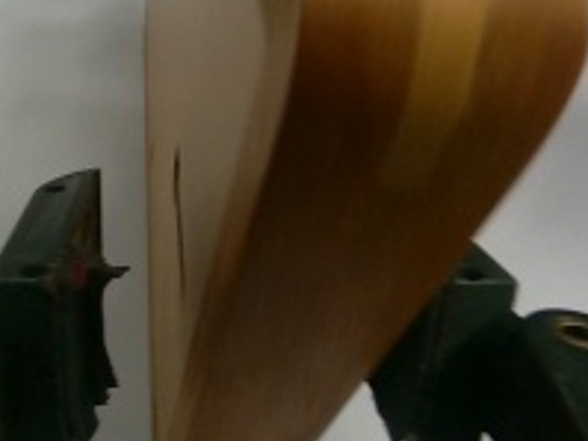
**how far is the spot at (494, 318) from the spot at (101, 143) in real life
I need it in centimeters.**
About 13.6 centimeters, straight-line.

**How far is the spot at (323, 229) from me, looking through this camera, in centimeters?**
It's about 5.4 centimeters away.

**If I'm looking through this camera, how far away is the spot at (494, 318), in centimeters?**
Maybe 8.2 centimeters.

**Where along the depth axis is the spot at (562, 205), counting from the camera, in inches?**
Its depth is about 9.3 inches.

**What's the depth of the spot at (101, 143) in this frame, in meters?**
Around 0.187 meters.

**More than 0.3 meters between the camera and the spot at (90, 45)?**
no

